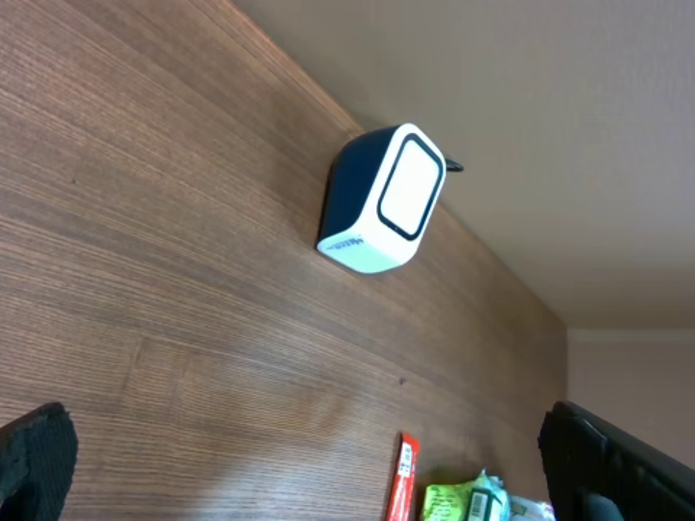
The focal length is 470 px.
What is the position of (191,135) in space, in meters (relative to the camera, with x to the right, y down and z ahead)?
(-0.116, -0.094, 0.342)

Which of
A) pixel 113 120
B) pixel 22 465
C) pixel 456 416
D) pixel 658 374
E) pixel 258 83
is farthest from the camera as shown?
pixel 658 374

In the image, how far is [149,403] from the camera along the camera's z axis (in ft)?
0.960

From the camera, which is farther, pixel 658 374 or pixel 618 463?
pixel 658 374

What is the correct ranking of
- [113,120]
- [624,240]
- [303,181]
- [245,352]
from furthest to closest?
[624,240]
[303,181]
[245,352]
[113,120]

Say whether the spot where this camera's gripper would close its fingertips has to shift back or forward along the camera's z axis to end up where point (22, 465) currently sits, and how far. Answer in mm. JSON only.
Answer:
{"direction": "back", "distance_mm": 21}

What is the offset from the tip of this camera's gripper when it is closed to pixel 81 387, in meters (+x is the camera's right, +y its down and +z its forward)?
(-0.147, 0.040, 0.166)

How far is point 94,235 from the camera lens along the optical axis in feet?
0.909

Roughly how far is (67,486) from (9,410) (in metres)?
0.190

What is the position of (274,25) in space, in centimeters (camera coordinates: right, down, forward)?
(-6.5, -20.9, 41.2)

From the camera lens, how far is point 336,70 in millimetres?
454

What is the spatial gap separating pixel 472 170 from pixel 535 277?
333 mm

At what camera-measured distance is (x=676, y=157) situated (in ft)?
1.617

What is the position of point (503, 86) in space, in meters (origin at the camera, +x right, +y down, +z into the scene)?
(0.141, -0.160, 0.441)

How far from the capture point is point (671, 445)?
88.1 cm

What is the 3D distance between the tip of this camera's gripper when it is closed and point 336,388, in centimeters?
35.3

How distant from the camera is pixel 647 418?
35.95 inches

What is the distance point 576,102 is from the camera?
445mm

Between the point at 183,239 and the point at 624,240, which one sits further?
the point at 624,240

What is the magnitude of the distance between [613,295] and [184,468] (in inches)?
30.68

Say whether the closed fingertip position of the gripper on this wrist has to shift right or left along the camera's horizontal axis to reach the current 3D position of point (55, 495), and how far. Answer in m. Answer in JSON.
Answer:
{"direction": "left", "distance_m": 0.047}

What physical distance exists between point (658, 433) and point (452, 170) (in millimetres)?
701

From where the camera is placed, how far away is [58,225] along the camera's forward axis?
0.261m

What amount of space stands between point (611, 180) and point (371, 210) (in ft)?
1.033

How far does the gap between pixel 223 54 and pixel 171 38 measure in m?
0.047

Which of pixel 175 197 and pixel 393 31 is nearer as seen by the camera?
pixel 175 197

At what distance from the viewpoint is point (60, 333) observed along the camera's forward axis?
25.5cm
